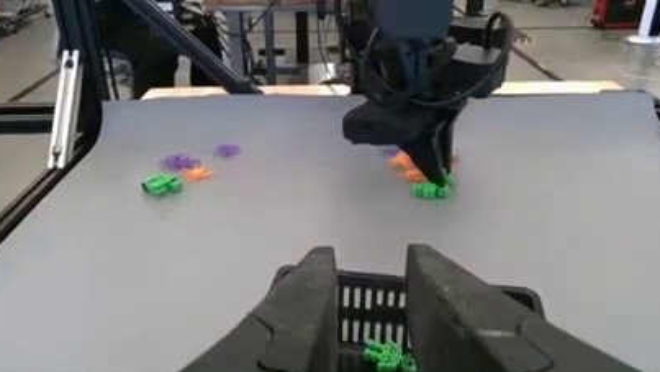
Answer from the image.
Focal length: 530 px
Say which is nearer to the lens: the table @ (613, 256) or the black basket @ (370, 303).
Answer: The black basket
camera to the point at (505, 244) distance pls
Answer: 0.451 meters
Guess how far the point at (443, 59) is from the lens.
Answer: 0.455 meters
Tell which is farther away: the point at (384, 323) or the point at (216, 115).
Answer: The point at (216, 115)
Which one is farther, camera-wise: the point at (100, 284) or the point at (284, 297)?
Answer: The point at (100, 284)
